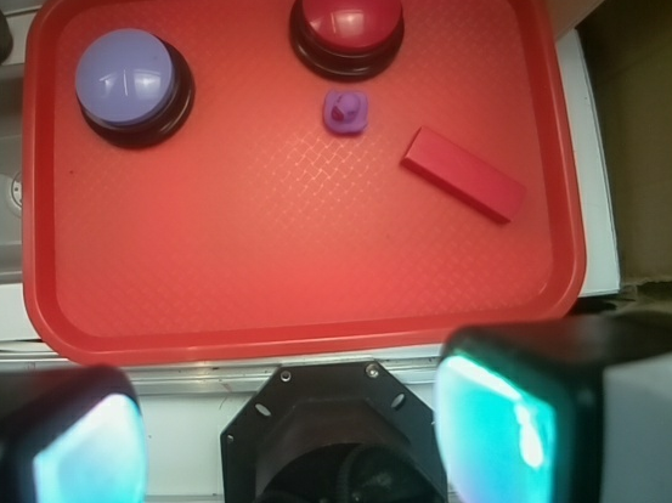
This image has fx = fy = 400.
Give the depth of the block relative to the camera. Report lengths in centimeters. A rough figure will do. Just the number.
29

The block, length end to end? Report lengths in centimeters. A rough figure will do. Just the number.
10

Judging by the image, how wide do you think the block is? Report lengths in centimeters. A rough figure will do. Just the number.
3

